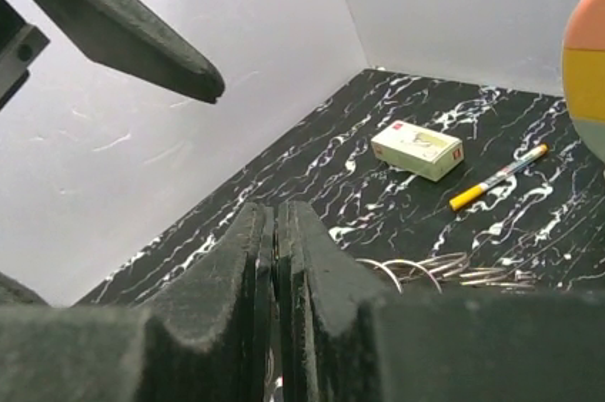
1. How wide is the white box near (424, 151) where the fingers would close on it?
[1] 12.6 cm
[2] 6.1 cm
2
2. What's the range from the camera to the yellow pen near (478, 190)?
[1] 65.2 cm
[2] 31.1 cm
1
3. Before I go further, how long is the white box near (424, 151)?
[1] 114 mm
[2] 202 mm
1
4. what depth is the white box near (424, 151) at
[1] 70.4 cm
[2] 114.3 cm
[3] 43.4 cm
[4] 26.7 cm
1
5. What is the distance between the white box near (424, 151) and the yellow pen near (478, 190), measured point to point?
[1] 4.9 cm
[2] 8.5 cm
2
